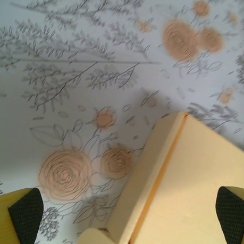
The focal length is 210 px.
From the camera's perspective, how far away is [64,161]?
16.2 cm

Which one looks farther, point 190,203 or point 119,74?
point 119,74

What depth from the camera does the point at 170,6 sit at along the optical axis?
22.0cm

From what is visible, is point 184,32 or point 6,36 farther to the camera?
point 184,32

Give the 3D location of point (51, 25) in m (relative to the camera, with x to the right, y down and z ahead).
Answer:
(-0.060, -0.082, 0.176)

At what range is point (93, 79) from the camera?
0.18 metres

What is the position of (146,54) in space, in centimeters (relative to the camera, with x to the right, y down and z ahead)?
(2.3, -6.5, 20.1)

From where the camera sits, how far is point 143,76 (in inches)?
7.74

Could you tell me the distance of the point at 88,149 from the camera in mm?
170

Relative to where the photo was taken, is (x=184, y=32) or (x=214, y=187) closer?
(x=214, y=187)

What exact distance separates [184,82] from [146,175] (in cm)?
11.1

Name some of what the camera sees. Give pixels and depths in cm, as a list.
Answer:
- box (209,174): 15.4 cm

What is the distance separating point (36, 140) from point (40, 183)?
0.03 meters

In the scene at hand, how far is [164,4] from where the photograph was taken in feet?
0.72

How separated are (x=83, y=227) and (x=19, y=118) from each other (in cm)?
9.7

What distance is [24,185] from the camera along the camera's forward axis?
151 millimetres

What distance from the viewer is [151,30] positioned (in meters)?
0.21

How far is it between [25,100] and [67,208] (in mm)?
89
